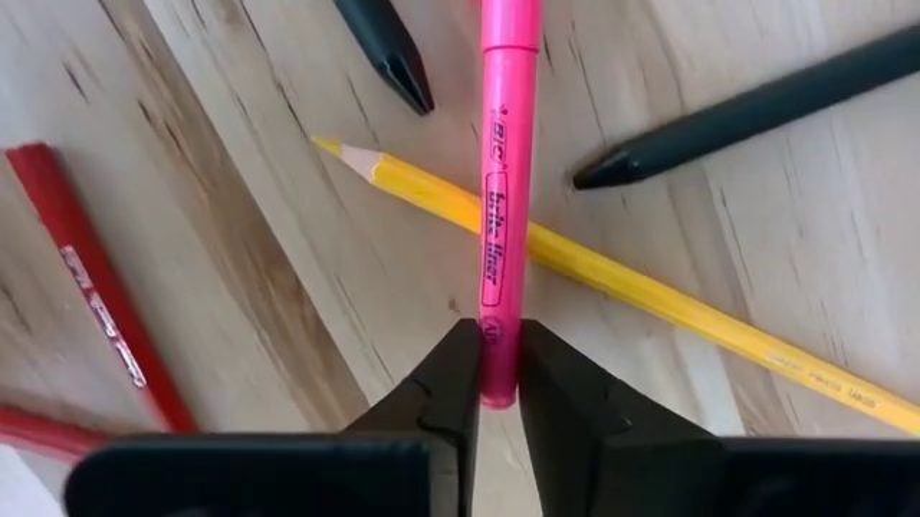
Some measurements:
1. Is it a move to the right to line the TCP up with the red pencil located at (33, 162)?
A. No
B. Yes
A.
2. how much further does the gripper need to advance to be level with the dark pencil located at (877, 63)
A. 0.020 meters
B. 0.044 meters
C. 0.009 meters
C.
3. How far into the scene is the yellow pencil located at (391, 174), counting from the camera?
A. 0.467 meters
B. 0.219 meters
C. 0.103 meters
D. 0.996 meters
C.
4. Estimate the left/right move needed to align the gripper with the yellow pencil located at (391, 174).
A. 0.026 meters to the right
B. 0.026 meters to the left
B.
5. For alignment with the dark pencil located at (877, 63), would you move the gripper left or right?
A. right
B. left
A.
6. In this image, how far are the gripper's fingertips from the pink pen located at (512, 66)?
A. 0.102 meters
B. 0.060 meters
B.
